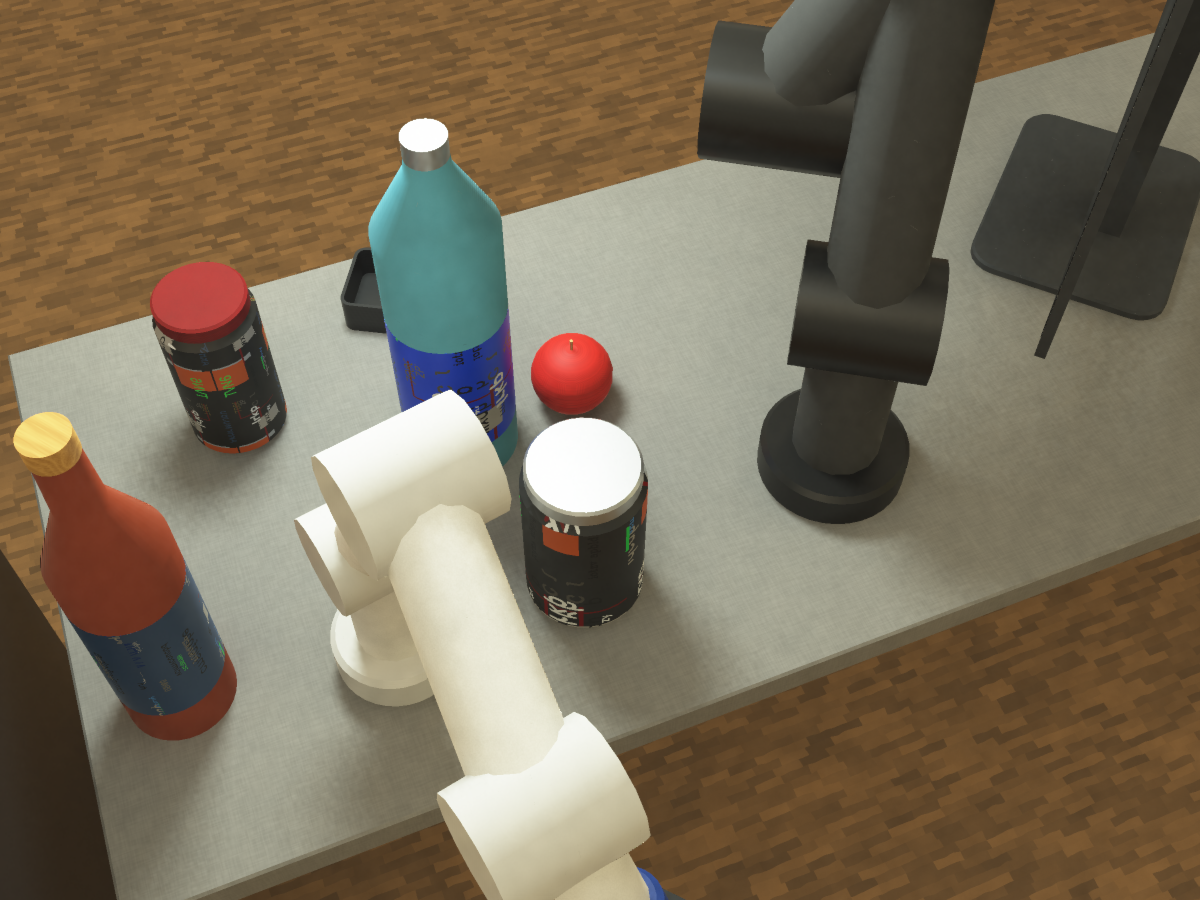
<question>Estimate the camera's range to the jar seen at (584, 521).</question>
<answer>882 mm</answer>
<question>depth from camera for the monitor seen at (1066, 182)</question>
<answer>1254 mm</answer>
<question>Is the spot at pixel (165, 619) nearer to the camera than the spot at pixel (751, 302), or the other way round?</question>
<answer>the spot at pixel (165, 619)</answer>
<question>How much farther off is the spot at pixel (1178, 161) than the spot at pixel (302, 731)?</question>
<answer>323 mm</answer>
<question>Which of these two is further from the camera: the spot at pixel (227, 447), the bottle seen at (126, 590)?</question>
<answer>the spot at pixel (227, 447)</answer>
